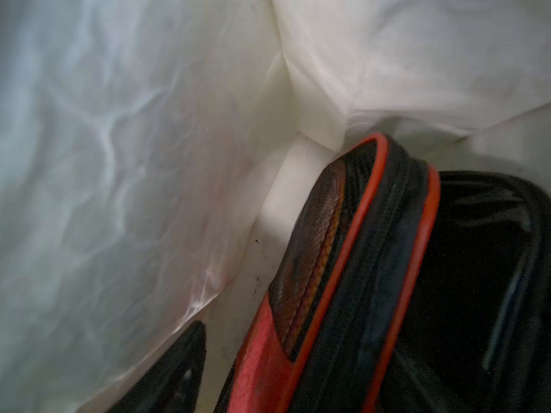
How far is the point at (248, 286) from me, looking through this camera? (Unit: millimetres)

Approximately 243 mm.

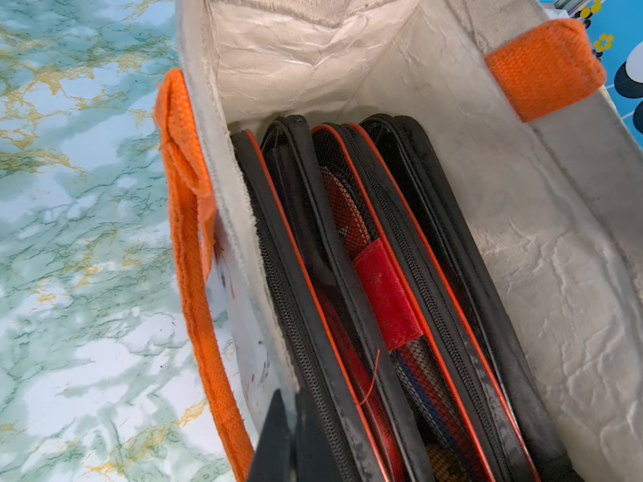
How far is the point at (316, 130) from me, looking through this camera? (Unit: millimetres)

Approximately 227 mm.

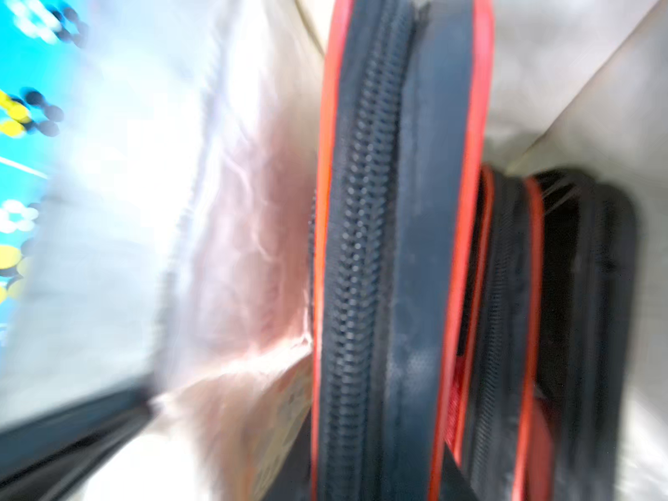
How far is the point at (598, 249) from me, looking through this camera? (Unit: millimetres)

Approximately 100 mm.

